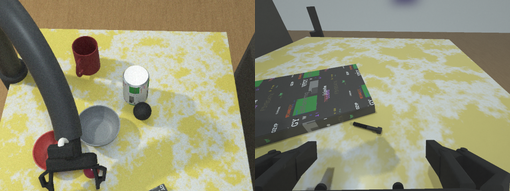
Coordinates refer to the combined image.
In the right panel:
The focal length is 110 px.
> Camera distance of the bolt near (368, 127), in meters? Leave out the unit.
0.166
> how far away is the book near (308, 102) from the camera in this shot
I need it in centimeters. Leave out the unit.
19.0
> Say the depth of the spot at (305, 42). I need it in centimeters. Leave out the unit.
51.9
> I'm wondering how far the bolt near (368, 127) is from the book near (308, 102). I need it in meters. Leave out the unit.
0.111
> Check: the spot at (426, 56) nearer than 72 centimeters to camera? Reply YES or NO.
YES.
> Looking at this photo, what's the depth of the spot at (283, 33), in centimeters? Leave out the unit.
57.1
